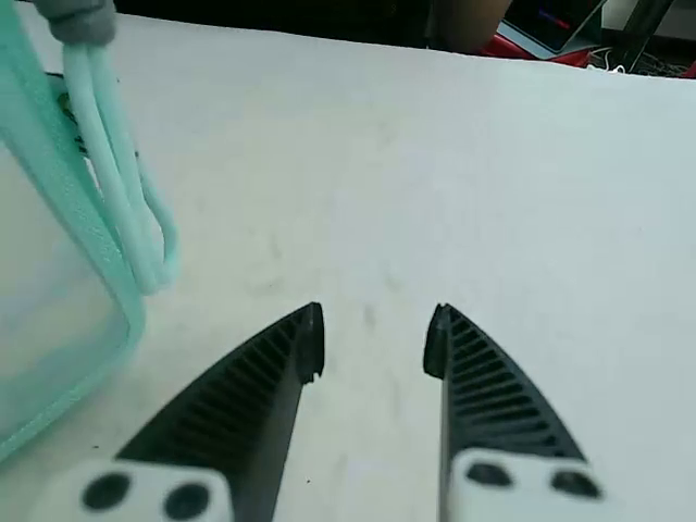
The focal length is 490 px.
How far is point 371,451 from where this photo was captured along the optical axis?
212 mm

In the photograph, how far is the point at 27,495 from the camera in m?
0.182

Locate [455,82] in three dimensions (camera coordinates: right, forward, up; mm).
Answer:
(87, 445, 162)

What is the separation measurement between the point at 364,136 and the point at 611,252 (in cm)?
19.0

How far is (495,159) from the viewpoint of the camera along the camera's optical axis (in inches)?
14.69

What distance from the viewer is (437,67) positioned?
45.8 centimetres

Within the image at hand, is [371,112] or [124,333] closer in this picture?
[124,333]

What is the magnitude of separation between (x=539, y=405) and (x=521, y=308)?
18.3 centimetres

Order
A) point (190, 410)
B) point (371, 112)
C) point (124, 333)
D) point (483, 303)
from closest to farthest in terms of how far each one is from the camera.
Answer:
point (190, 410) < point (124, 333) < point (483, 303) < point (371, 112)

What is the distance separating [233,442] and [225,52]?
1.354ft

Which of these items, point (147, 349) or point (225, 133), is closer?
point (147, 349)

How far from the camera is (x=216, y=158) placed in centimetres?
33.0

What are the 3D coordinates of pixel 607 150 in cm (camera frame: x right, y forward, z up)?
(20.3, 40.3, 9.1)

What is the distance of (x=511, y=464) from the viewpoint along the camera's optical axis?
0.271 feet

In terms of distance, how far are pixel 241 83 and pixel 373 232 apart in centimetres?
18.9

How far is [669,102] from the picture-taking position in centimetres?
47.4

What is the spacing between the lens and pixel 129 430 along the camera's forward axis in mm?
203

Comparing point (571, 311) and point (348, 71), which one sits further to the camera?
point (348, 71)

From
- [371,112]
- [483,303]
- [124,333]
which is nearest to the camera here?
[124,333]

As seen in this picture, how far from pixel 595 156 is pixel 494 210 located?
127mm

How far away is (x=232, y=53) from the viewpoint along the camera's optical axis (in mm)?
427

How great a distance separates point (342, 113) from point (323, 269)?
0.164 metres

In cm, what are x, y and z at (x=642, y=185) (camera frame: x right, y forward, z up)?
(21.6, 37.7, 5.8)
